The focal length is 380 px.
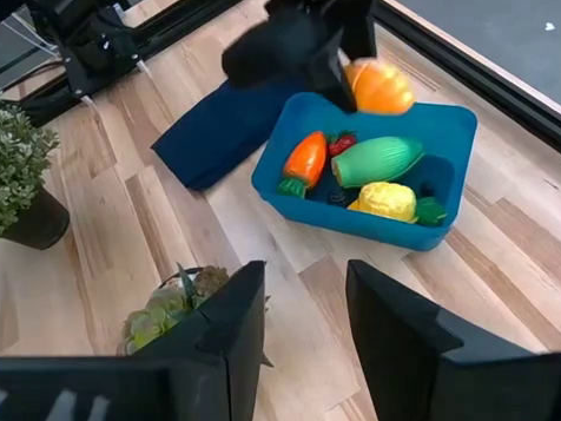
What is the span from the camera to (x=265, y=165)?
15.27 inches

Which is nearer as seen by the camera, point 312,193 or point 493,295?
point 493,295

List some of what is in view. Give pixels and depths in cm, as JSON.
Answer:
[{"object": "yellow lemon", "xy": [384, 202], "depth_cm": 34.2}, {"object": "orange carrot", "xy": [304, 157], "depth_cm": 40.8}]

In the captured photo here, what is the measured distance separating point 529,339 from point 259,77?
29.0cm

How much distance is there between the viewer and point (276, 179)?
0.404 metres

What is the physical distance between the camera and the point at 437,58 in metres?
0.462

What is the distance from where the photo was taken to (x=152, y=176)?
1.658 feet

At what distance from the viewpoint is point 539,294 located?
31.9 centimetres

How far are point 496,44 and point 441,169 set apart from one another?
1.533 metres

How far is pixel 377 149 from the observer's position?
0.376m

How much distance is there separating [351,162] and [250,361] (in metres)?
0.317

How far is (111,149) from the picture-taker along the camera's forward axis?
55.5cm

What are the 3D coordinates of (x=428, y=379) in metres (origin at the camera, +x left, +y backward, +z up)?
(-0.024, -0.061, -0.027)

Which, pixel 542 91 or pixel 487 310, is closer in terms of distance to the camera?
pixel 487 310

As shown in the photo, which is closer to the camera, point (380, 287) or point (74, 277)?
point (380, 287)

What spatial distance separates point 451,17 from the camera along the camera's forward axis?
5.641 feet

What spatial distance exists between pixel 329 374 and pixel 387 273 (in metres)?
0.106

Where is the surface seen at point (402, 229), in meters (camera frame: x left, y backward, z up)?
(-0.103, -0.324, -0.016)
